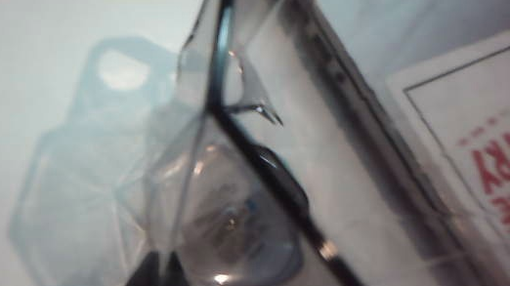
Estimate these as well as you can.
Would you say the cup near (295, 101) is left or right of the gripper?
right
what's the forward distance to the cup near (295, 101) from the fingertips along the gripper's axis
10.0 cm
